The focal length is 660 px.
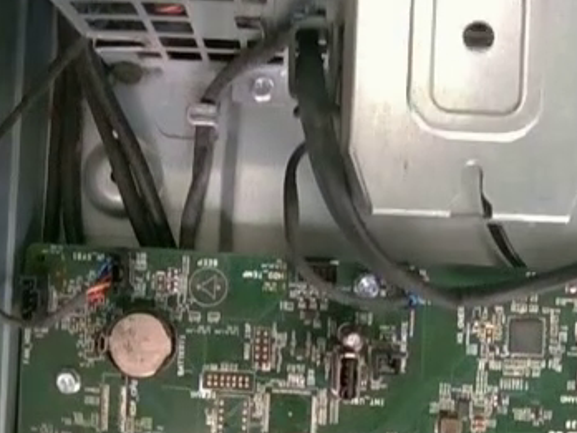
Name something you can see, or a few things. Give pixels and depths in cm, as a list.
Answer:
- metal drive cage [461, 32]: 13.3 cm

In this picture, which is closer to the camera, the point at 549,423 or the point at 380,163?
the point at 380,163

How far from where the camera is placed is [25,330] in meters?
0.21

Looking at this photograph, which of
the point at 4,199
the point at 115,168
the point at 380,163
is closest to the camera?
the point at 380,163

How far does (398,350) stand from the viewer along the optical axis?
0.689ft

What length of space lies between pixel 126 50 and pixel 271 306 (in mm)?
93

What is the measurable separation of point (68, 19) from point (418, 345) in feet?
0.47

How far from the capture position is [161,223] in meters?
0.22

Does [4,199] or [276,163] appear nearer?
[4,199]

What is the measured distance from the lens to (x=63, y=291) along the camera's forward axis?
8.21 inches

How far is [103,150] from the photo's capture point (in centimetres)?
22.5

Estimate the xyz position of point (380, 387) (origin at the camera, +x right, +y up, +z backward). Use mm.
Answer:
(29, -55, -209)

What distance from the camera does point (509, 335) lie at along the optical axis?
211 mm

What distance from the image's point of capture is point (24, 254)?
0.21 m

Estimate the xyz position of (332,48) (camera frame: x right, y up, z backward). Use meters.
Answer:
(0.010, 0.038, -0.151)

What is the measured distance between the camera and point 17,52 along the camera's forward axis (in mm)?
203

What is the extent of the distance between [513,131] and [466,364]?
0.335 feet

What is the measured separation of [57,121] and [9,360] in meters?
0.08
